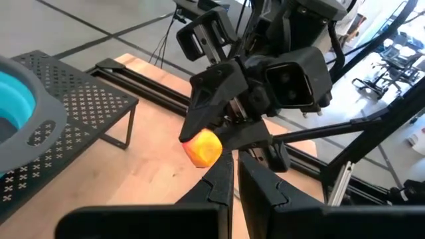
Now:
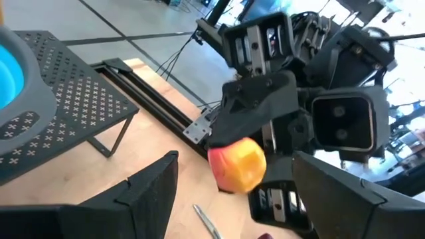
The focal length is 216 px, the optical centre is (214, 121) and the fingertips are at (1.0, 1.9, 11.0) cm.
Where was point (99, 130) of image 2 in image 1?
[108, 126]
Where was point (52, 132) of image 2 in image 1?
[70, 136]
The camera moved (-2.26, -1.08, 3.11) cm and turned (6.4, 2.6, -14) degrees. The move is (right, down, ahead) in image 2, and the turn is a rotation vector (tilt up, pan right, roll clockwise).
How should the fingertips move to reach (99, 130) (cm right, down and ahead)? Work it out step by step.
In image 1: (108, 126)
Lens distortion: small
Corrected for the turn = (108, 126) rotated by (-6.4, -2.6, 14) degrees = (94, 123)
Parallax in y = 123 − 130 = -7 px, too small to triangulate
Depth ≈ 29.8 cm
Right of the camera = (x − centre x) × depth ÷ focal length = (99 − 214) × 29.8 ÷ 216 = -15.9 cm
Down from the camera = (y − centre y) × depth ÷ focal length = (130 − 121) × 29.8 ÷ 216 = 1.2 cm
From the fingertips = (right, down, depth) − fingertips = (-15.9, 1.2, 29.8) − (1.0, 1.9, 11.0) = (-16.9, -0.7, 18.8) cm
Would the fingertips close on that exact spot? no
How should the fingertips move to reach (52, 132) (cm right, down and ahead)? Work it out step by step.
In image 1: (70, 136)
Lens distortion: small
Corrected for the turn = (70, 136) rotated by (-6.4, -2.6, 14) degrees = (52, 123)
Parallax in y = 123 − 132 = -9 px, too small to triangulate
Depth ≈ 25.4 cm
Right of the camera ≈ -19.3 cm
Down from the camera ≈ 1.3 cm
From the fingertips = (right, down, depth) − fingertips = (-19.3, 1.3, 25.4) − (1.0, 1.9, 11.0) = (-20.3, -0.6, 14.4) cm
Would the fingertips close on that exact spot? no
